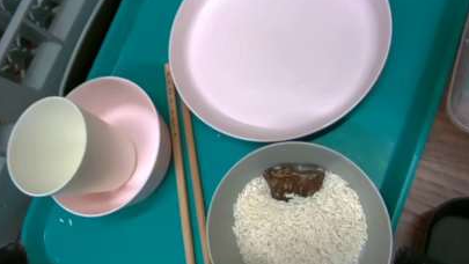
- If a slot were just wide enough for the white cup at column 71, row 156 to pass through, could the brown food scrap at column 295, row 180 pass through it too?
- yes
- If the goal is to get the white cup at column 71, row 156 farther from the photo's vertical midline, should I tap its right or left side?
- right
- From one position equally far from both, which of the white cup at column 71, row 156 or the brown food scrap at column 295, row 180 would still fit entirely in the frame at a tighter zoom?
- the brown food scrap
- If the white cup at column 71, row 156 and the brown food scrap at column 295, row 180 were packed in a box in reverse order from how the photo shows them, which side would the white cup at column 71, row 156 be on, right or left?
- right
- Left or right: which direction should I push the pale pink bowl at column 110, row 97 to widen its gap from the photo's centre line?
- left
